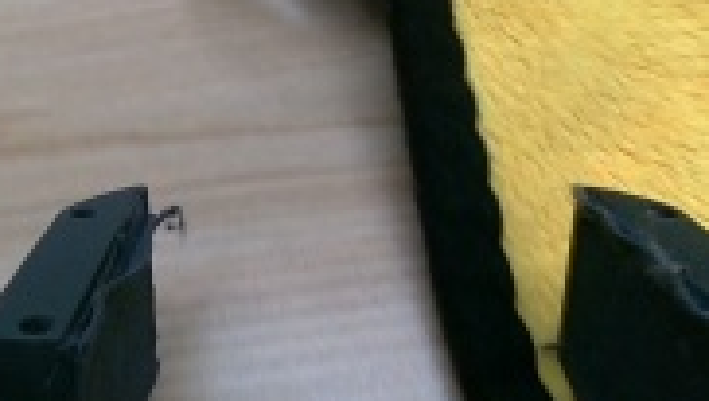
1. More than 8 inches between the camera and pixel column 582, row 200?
no
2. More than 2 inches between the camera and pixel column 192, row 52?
yes
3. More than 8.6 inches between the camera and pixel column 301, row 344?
no
